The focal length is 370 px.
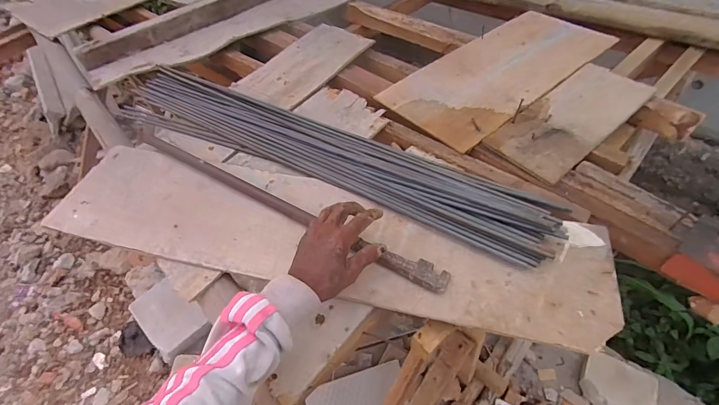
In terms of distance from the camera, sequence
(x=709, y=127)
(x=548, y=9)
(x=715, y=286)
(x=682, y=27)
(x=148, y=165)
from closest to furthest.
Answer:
(x=715, y=286) → (x=148, y=165) → (x=682, y=27) → (x=548, y=9) → (x=709, y=127)

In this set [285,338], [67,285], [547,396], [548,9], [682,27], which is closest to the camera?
[285,338]

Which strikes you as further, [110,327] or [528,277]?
[110,327]

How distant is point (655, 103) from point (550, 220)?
44.0 cm

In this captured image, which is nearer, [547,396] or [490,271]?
[490,271]

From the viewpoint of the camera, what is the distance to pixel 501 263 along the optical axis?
1.758ft

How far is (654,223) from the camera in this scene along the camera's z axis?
1.837 feet

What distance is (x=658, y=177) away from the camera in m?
1.533

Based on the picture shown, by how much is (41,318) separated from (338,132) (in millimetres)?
1741

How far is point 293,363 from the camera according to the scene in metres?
0.485

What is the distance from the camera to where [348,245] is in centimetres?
47.3

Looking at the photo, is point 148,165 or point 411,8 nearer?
point 148,165

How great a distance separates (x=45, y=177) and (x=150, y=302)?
1292 mm

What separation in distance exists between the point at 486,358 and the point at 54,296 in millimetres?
1861

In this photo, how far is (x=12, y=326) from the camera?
5.229ft

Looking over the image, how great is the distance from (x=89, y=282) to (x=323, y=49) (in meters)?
1.563

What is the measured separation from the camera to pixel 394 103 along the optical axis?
79.5 cm

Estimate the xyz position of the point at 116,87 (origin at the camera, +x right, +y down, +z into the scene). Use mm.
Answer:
(-603, -284, 922)

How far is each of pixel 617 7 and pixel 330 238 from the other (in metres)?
1.154

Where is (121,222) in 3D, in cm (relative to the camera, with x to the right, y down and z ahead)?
(-41.5, 3.4, 64.7)

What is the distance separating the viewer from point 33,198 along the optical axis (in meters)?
2.088

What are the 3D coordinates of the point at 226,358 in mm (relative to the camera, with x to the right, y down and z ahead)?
(-134, 157, 374)

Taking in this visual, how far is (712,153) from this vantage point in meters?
1.403
